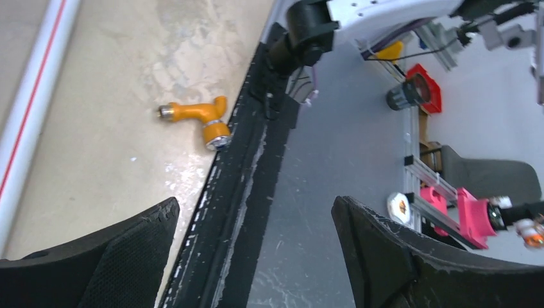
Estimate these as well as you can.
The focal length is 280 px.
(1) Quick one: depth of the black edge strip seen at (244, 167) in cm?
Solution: 43.2 centimetres
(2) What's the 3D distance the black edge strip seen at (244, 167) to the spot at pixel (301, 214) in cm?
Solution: 13.4 centimetres
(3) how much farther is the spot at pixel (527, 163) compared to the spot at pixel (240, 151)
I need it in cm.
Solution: 161.1 centimetres
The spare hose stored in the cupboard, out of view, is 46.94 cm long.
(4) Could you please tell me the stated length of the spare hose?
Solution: 46.94 cm
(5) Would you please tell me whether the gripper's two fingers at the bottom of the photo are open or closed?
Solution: Open, spread apart
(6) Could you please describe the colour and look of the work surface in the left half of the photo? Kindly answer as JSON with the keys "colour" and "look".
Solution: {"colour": "beige", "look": "smooth and faintly mottled"}
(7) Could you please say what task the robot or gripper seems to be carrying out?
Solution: Possibly reaching to pick up the orange fitting
